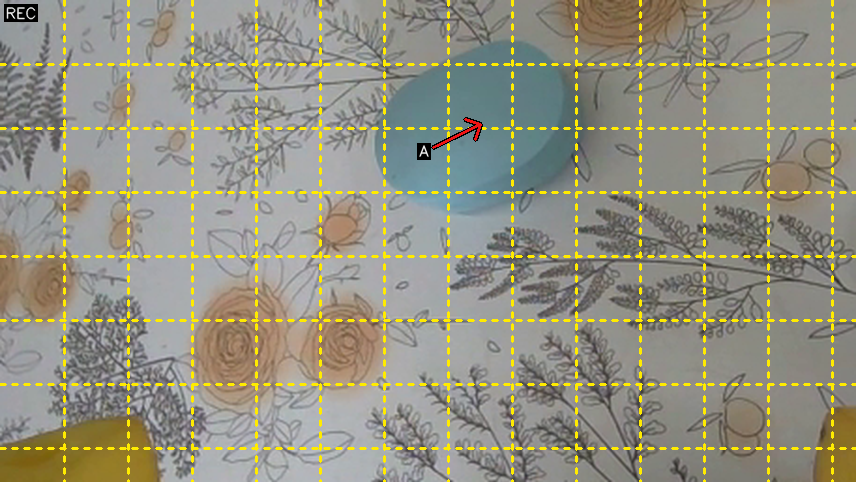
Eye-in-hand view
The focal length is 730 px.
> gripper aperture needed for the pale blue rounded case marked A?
Best guess: 59 mm.
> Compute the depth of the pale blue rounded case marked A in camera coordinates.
The pale blue rounded case marked A sits about 201 mm away.
